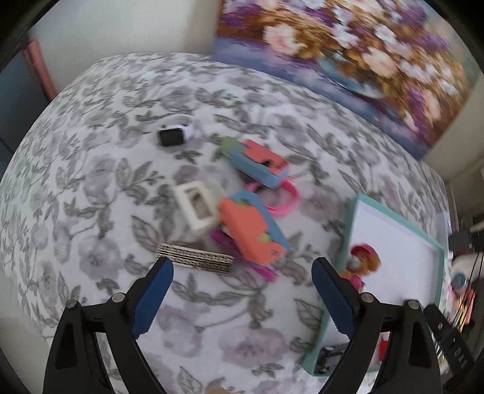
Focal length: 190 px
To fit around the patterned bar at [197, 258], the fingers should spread two centimetres.
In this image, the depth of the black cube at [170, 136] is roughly twenty-two centimetres.
